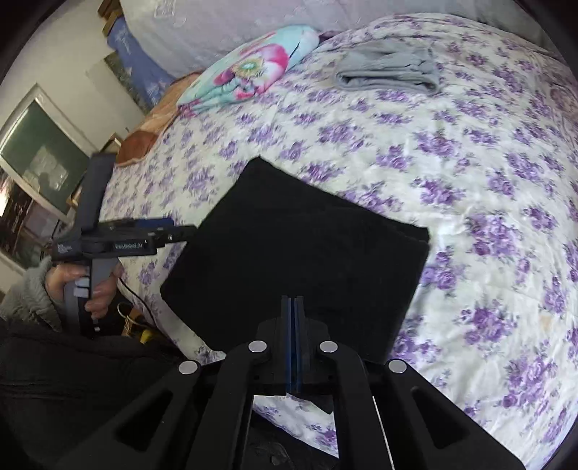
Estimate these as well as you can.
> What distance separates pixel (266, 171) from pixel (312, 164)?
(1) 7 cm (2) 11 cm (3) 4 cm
(1) 7 cm
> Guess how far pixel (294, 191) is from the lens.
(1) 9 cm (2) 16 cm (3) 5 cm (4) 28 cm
(4) 28 cm
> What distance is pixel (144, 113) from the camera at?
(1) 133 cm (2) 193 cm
(1) 133 cm
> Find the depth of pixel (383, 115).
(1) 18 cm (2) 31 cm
(2) 31 cm
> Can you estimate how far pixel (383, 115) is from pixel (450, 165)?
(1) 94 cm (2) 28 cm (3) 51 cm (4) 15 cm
(4) 15 cm
